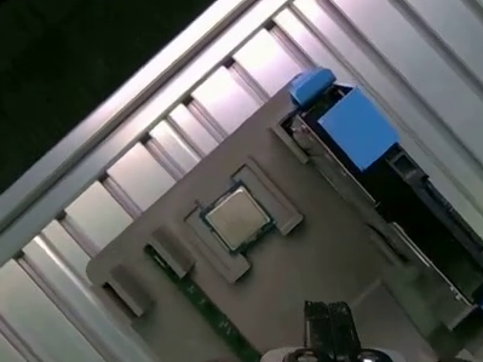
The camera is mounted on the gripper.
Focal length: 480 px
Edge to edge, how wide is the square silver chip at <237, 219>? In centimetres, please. ~3.4 cm
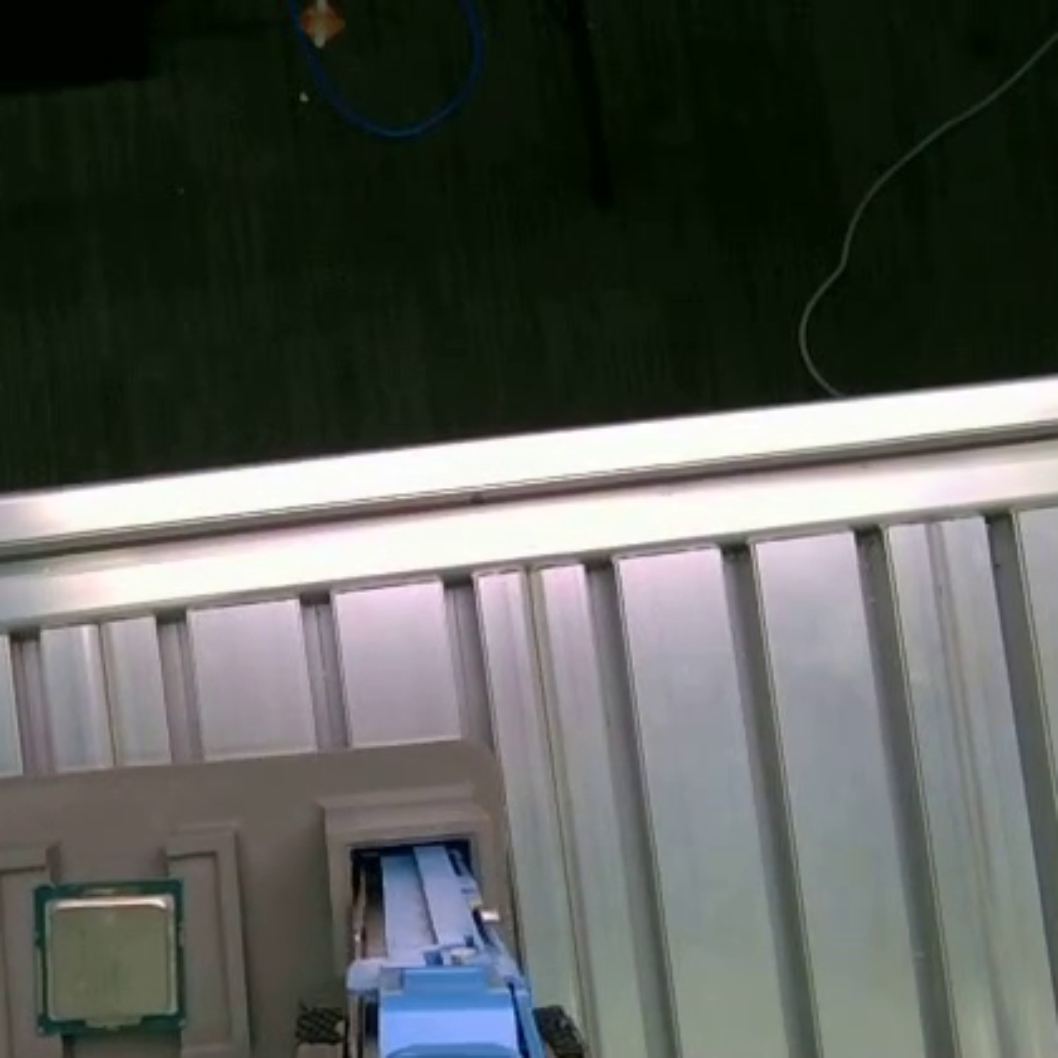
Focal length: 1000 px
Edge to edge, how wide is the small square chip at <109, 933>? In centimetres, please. ~3.5 cm
